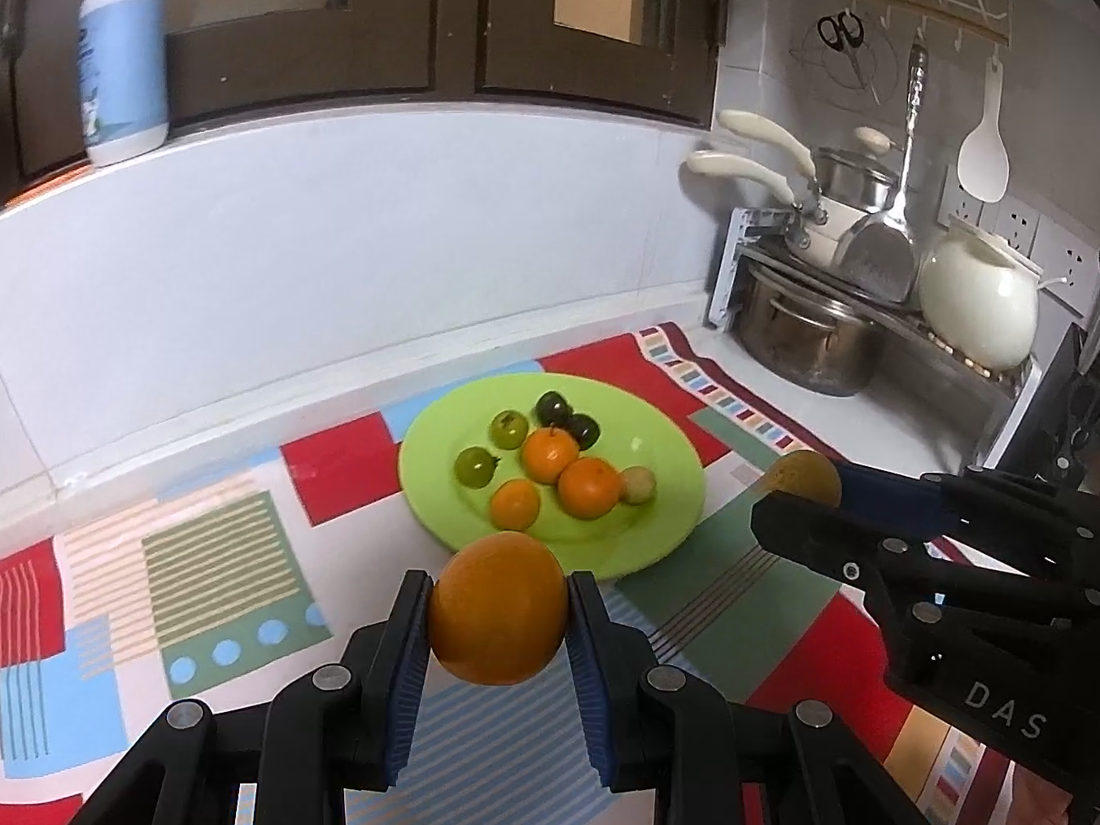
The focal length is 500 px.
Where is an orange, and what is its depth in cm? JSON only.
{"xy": [496, 616], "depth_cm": 9.7}
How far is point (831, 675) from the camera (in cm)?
23.3
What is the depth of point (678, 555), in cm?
30.7
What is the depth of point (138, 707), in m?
0.20
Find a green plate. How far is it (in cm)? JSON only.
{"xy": [609, 546], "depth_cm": 29.9}
